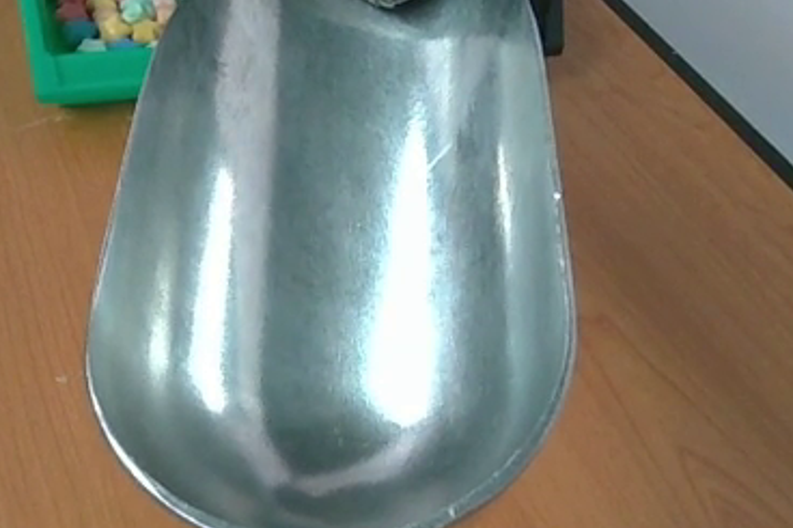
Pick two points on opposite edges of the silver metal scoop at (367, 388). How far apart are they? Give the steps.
True size ≈ 5.6 cm
Opposite edges: (91, 394), (565, 384)
Apparent size = √((565 - 91)² + (394 - 384)²) = 474 px
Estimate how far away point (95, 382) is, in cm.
10.0
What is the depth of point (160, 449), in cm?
9.9
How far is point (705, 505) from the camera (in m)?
0.416
